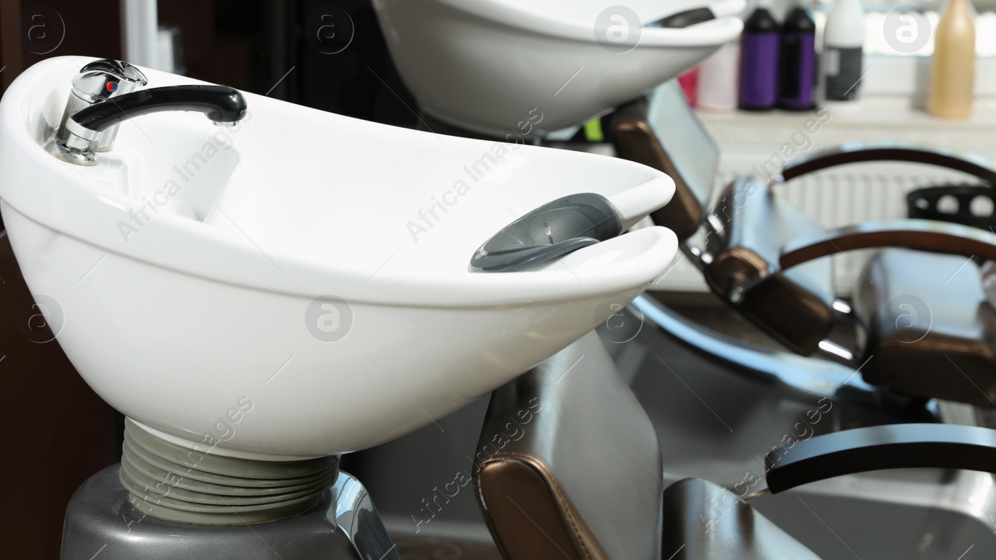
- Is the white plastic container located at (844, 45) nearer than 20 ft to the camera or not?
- yes
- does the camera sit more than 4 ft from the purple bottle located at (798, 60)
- yes
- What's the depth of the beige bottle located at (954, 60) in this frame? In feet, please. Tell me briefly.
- Roughly 10 ft from the viewpoint.
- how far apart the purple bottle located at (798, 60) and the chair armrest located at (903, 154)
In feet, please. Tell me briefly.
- About 2 ft, straight-line.
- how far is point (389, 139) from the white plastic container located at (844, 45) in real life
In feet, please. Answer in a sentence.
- My estimate is 5 ft.
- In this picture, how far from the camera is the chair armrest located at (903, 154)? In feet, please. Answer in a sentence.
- Its depth is about 8 ft.
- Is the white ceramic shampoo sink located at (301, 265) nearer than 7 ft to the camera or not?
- yes
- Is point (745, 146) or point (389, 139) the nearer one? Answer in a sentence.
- Point (389, 139) is closer to the camera.
